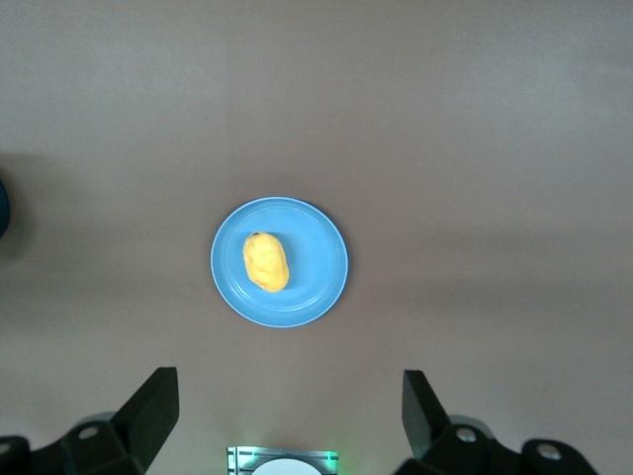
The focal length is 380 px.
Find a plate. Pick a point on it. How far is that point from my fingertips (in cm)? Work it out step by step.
Where the fingertips would meet: at (293, 378), depth ≈ 16.4 cm
Plate: at (313, 242), depth ≈ 55.7 cm
Ahead = object depth - fingertip depth = 55.7 - 16.4 = 39.3 cm
Right of the fingertips ≈ 0.2 cm
Down from the fingertips ≈ -5.4 cm
Distance = sqrt(ahead^2 + right^2 + down^2) = sqrt(39.3^2 + 0.2^2 + (-5.4)^2) = 39.7 cm
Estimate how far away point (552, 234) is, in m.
0.55
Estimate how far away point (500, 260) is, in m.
0.56
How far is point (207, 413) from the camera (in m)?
0.65
